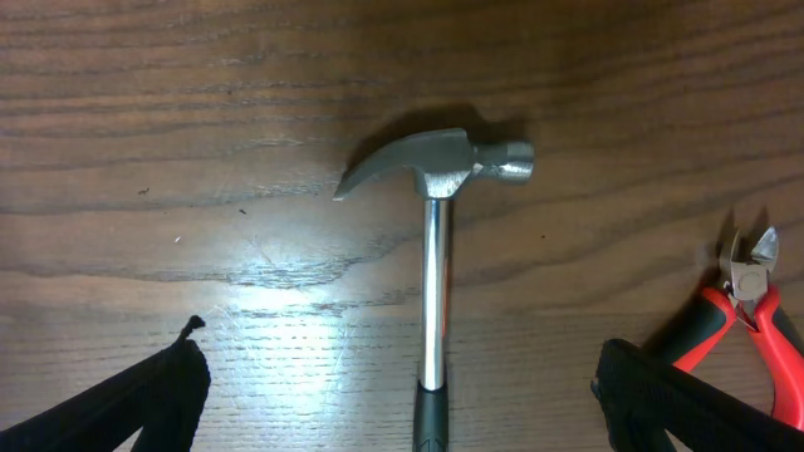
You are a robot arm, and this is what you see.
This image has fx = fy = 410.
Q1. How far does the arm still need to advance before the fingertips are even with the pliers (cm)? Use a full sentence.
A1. Counting only the direction the gripper points, the pliers are ahead of the jaw tips by 5.6 cm.

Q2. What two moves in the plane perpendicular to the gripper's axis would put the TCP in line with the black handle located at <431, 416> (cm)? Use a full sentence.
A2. The horizontal and vertical correction to target the black handle located at <431, 416> is 1.4 cm to the right and 7.2 cm down.

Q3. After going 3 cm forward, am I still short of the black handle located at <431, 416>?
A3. yes

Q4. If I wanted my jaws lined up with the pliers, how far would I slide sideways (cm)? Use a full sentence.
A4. The horizontal offset in the image from the tool tip to the pliers is 12.9 cm to the right.

